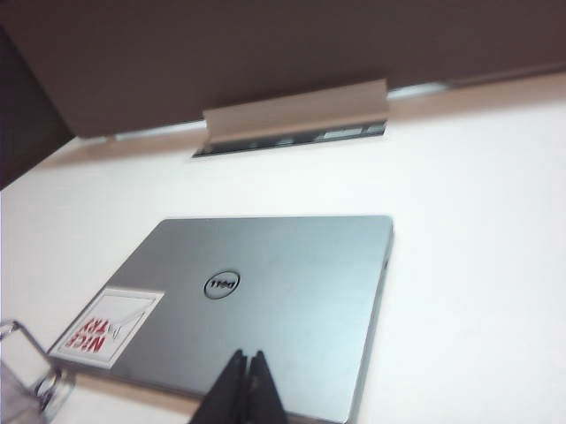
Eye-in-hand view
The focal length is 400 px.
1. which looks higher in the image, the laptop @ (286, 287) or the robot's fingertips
The laptop @ (286, 287) is higher in the image.
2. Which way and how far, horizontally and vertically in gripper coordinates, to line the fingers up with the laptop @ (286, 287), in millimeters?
The sideways and vertical offset from the gripper's axis to the laptop @ (286, 287) is 2 mm to the right and 186 mm down.
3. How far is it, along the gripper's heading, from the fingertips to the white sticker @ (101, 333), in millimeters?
221 mm ahead.
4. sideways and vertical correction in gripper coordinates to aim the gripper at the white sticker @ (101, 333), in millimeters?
Shift 187 mm to the left and 242 mm down.
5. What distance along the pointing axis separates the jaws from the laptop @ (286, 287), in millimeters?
About 231 mm.
